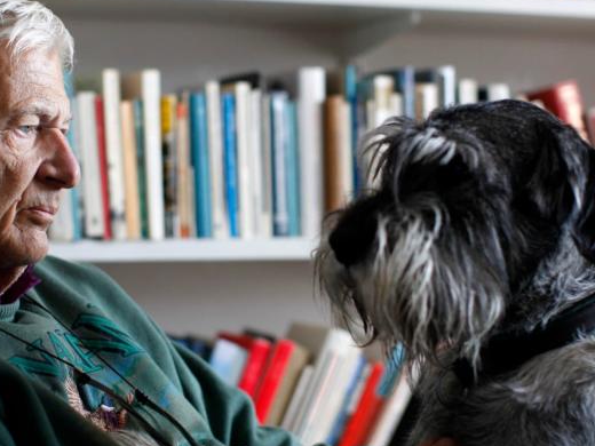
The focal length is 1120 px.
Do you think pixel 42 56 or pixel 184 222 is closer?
pixel 42 56

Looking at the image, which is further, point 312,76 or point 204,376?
point 312,76

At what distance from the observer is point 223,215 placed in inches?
87.6

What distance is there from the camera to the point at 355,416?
7.55ft

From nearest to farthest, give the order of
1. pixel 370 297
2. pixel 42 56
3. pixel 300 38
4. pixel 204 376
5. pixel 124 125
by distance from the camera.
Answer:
pixel 370 297, pixel 42 56, pixel 204 376, pixel 124 125, pixel 300 38

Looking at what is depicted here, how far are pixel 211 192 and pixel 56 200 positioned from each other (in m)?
0.75

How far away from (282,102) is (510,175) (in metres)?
1.14

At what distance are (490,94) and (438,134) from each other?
129 cm

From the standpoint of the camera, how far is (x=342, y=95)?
7.64 feet

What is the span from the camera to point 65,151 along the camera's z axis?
144cm

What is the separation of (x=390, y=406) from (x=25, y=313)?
1.04m

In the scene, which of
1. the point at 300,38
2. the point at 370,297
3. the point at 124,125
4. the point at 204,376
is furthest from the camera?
the point at 300,38

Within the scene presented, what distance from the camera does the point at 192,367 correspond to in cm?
171

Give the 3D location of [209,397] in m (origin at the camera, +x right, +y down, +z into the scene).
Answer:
(-0.13, 0.26, 1.68)

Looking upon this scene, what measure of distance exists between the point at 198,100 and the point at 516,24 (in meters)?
0.84

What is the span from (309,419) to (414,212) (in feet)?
3.90

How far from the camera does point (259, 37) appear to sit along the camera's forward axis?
8.41 feet

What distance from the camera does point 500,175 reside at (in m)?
1.17

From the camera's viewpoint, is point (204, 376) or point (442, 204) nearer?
point (442, 204)

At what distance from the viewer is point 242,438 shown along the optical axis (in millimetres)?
1663

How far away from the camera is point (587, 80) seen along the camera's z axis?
284cm

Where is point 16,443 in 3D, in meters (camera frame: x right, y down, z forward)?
(-0.31, 0.24, 1.21)

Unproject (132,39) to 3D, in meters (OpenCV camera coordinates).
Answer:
(-0.36, -0.40, 2.46)
